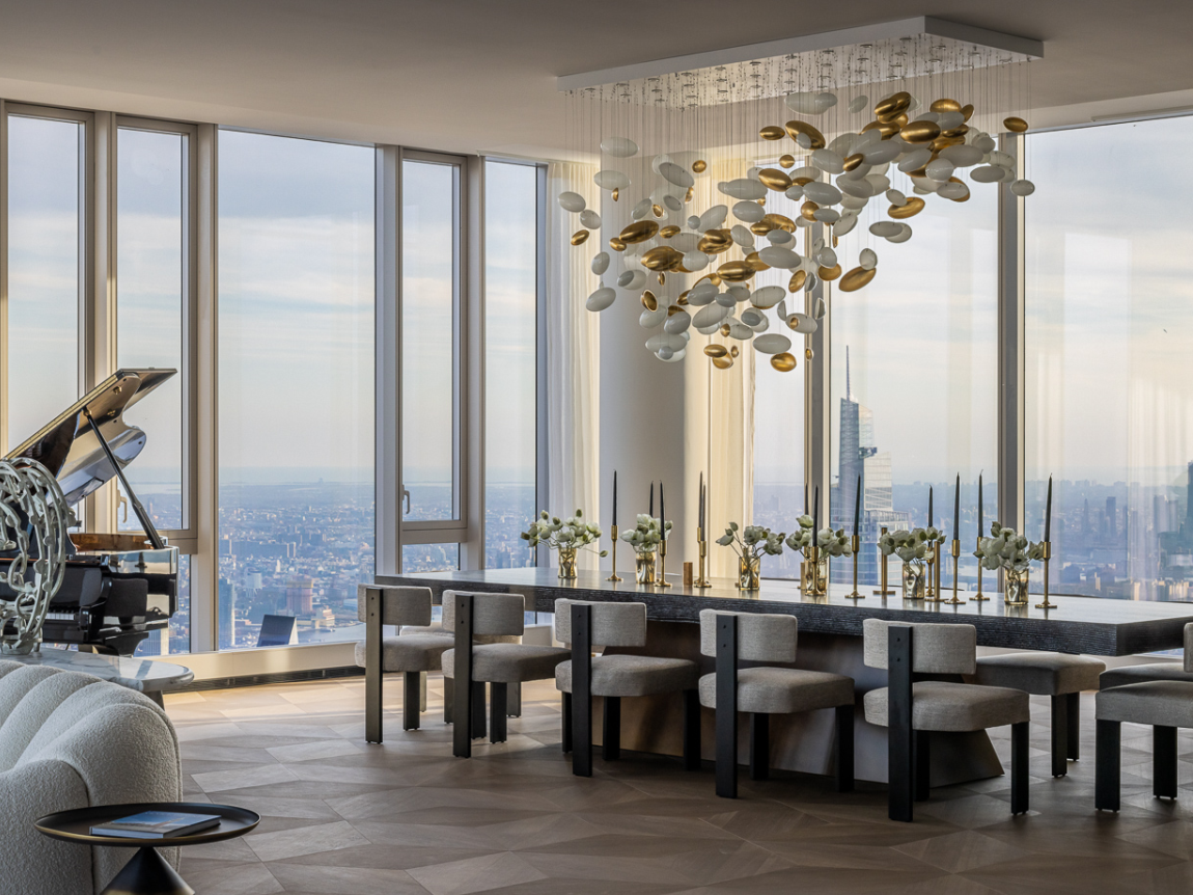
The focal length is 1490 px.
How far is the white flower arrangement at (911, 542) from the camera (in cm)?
693.4
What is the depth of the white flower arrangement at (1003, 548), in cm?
668.8
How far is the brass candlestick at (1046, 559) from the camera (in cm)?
671.9
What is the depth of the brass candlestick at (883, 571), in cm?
715.6
